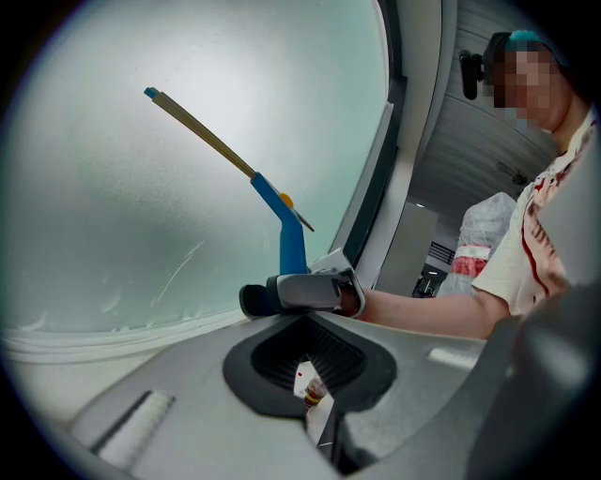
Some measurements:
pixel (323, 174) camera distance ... 325 mm
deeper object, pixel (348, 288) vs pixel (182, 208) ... pixel (348, 288)
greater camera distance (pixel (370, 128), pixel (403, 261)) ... pixel (403, 261)
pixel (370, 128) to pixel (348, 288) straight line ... 716 mm
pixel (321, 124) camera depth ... 233 mm
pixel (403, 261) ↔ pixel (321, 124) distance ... 1536 mm
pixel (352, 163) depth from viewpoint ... 478 mm
